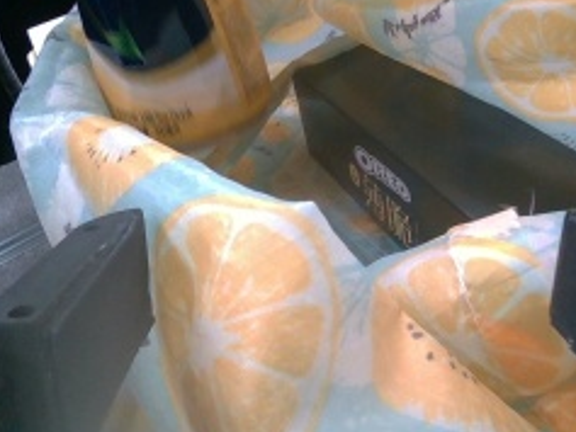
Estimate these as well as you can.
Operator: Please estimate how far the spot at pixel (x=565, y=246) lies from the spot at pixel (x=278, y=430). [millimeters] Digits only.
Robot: 57
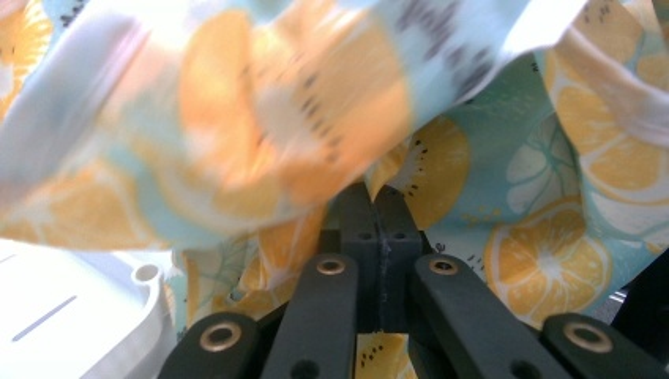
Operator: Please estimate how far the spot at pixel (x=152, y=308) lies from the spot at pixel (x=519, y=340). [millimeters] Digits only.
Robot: 190
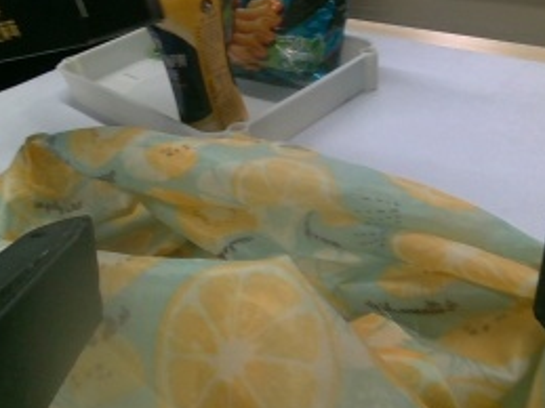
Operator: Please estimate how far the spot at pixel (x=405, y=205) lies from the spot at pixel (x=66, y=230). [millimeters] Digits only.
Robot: 115
